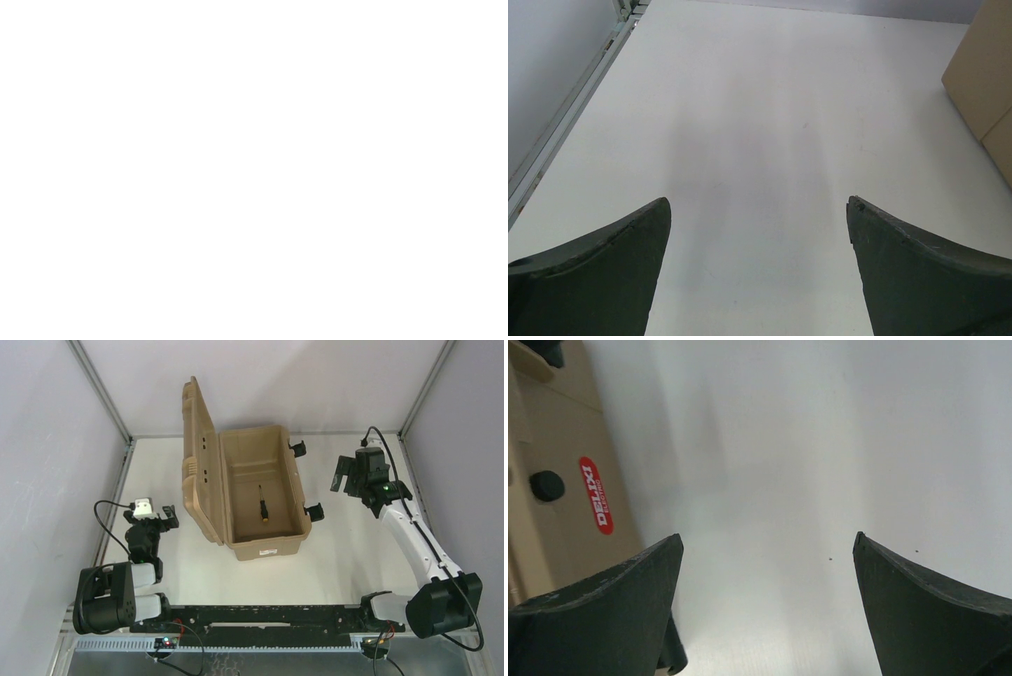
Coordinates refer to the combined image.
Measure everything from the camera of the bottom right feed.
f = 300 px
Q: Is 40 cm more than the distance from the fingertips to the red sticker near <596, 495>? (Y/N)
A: Y
